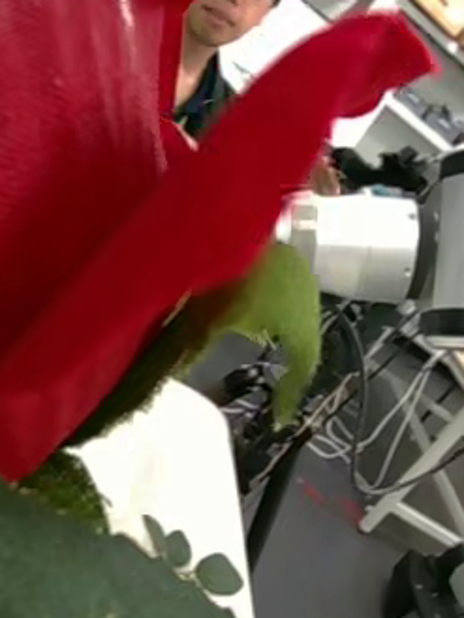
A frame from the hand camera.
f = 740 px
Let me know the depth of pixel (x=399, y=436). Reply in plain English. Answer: The camera sees pixel (x=399, y=436) at a depth of 350cm.
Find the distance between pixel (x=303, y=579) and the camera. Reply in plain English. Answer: Measured from the camera, pixel (x=303, y=579) is 224cm away.
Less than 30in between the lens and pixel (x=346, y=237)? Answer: yes
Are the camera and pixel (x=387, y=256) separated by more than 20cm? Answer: yes
